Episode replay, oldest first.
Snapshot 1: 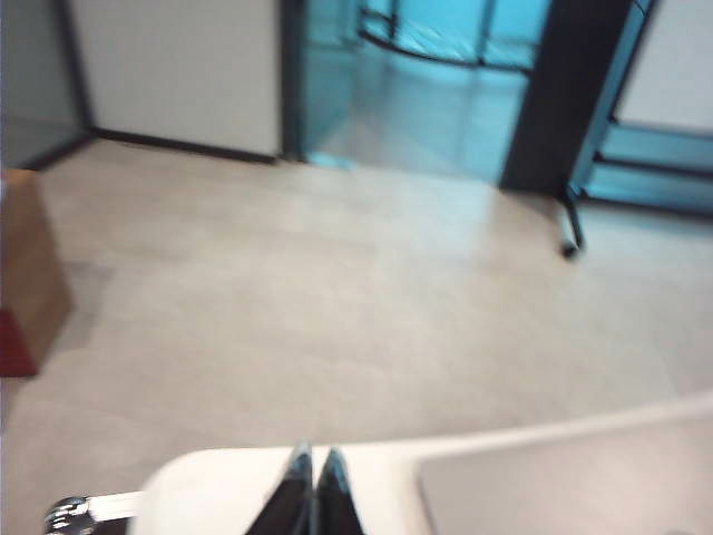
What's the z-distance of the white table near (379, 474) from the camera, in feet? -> 1.3ft
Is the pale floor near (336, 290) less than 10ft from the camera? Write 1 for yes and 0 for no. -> 1
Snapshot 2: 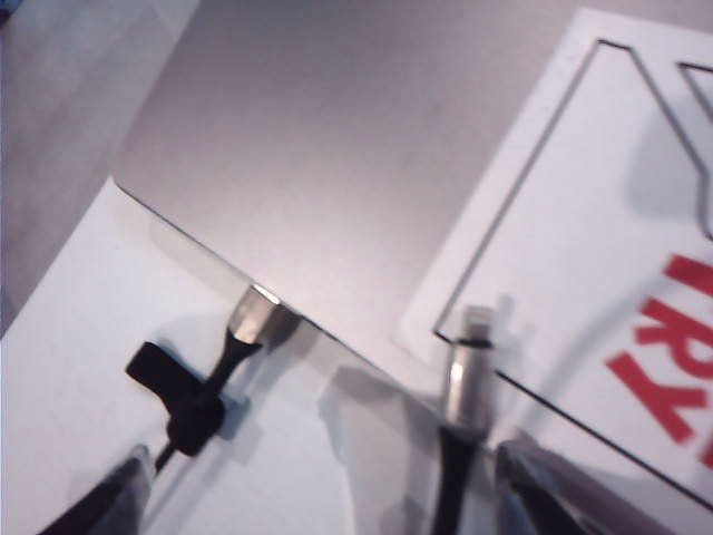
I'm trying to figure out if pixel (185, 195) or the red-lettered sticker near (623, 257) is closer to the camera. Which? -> the red-lettered sticker near (623, 257)
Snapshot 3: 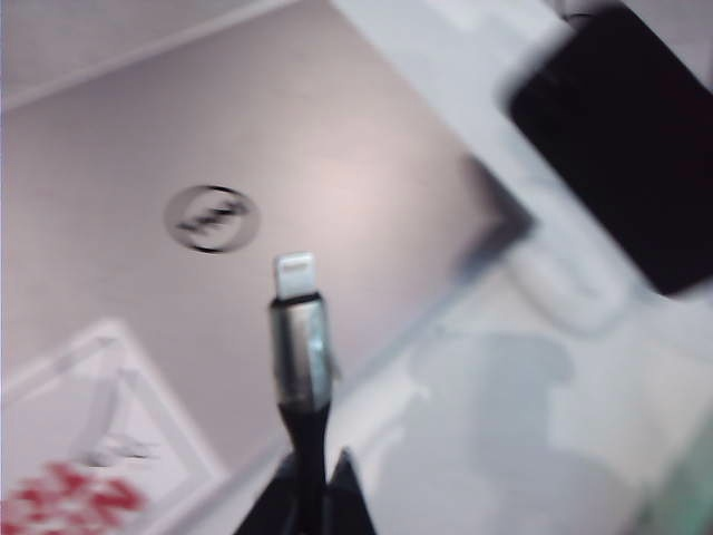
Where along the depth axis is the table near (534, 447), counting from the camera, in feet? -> 0.9ft
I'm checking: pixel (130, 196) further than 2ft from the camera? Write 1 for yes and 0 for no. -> 0
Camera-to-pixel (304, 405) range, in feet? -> 0.3ft
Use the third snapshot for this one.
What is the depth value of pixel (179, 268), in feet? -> 0.8ft
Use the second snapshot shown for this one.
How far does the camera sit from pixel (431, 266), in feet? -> 0.4ft
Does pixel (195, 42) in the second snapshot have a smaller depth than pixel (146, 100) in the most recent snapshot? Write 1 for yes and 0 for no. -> 1
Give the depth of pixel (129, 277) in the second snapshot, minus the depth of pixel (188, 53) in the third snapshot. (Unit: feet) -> -0.4ft
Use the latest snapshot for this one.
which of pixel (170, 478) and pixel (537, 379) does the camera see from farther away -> pixel (537, 379)
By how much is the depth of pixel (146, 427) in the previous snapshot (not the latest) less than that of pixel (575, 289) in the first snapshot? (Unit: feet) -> 5.3ft
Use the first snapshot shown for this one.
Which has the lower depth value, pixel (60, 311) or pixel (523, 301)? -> pixel (60, 311)
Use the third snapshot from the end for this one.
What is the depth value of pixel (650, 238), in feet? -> 6.9ft
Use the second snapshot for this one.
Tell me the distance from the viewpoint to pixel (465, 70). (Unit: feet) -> 0.4ft
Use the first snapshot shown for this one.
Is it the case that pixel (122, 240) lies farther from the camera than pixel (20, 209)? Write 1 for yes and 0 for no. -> 1
